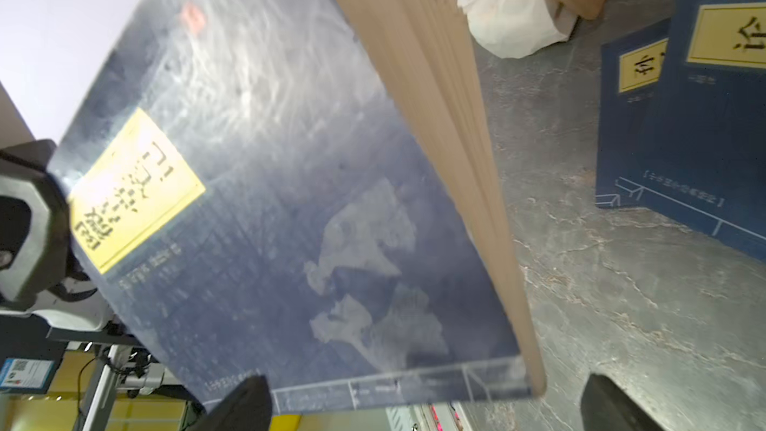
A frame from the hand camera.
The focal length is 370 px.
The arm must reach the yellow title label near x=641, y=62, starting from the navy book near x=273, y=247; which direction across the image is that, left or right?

right

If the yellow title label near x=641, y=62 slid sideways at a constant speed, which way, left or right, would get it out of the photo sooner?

right

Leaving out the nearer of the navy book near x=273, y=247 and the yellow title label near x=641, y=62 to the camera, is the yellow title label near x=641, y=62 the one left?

yes

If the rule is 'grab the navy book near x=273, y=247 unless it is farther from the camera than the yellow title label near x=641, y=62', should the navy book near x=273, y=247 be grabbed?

yes

